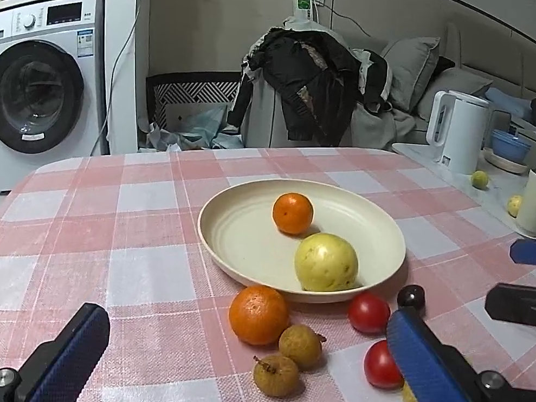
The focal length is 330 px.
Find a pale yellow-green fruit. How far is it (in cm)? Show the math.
Pixel: (327, 263)
Edges: (326, 233), (326, 291)
Span in pixels = 291 - 233 = 58 px
Actual span ≈ 4.4 cm
Depth = focal length × actual span / span in pixels = 330 × 4.4 / 58 = 25.0 cm
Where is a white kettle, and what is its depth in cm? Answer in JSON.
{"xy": [459, 116], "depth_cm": 78.8}
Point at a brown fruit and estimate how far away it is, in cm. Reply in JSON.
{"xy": [299, 343], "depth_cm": 19.6}
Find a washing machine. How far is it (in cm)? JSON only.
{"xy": [38, 54], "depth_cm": 104.2}
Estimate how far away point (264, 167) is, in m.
0.508
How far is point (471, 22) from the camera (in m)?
1.781
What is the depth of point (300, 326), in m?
0.207
